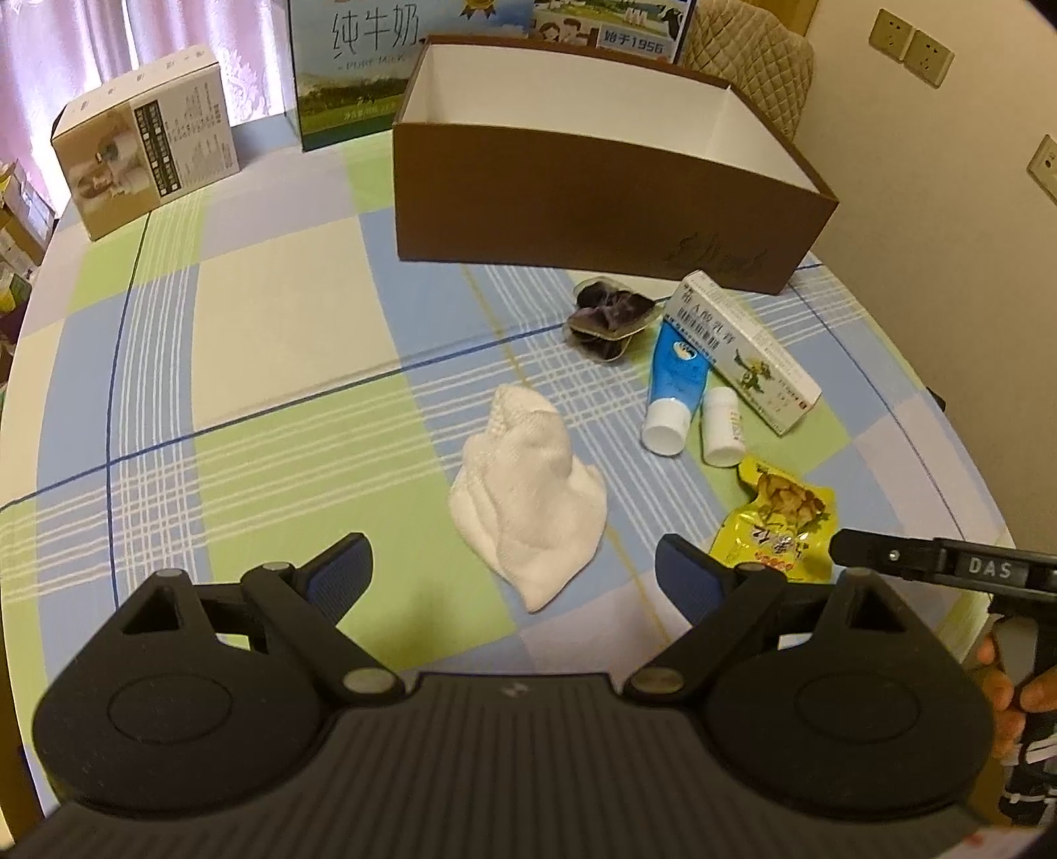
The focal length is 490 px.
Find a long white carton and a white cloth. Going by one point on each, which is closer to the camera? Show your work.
Long white carton: at (710, 314), depth ≈ 32.0 cm
White cloth: at (526, 505), depth ≈ 22.8 cm
Compare the depths: 22.8 < 32.0
Closer to the camera: white cloth
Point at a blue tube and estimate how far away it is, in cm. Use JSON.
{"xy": [680, 368], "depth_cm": 32.9}
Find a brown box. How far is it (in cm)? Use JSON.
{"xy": [534, 153], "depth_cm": 28.7}
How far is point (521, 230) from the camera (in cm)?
34.5
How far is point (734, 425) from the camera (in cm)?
29.1
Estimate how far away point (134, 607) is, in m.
0.066
